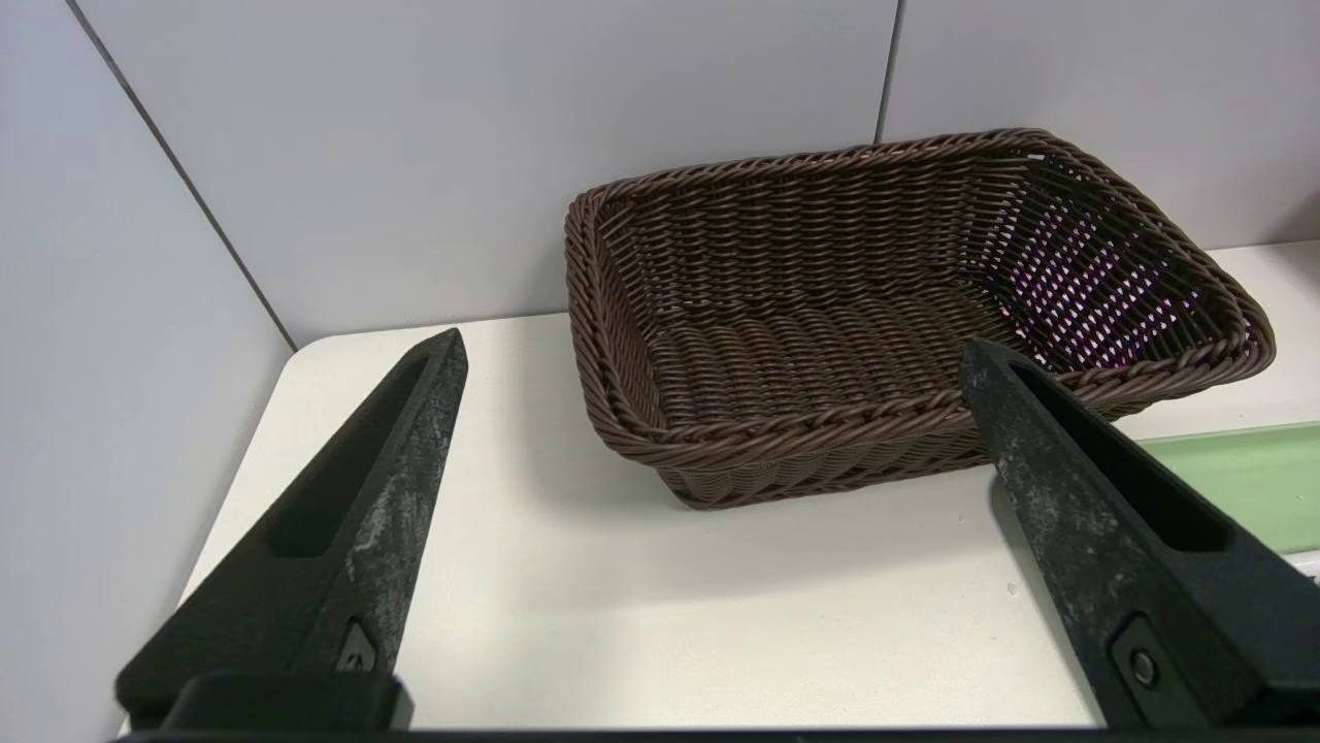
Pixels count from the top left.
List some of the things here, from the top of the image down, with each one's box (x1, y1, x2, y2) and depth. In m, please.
1. brown wicker basket: [566, 129, 1275, 509], 0.424 m
2. green plastic tray: [1140, 423, 1320, 553], 0.334 m

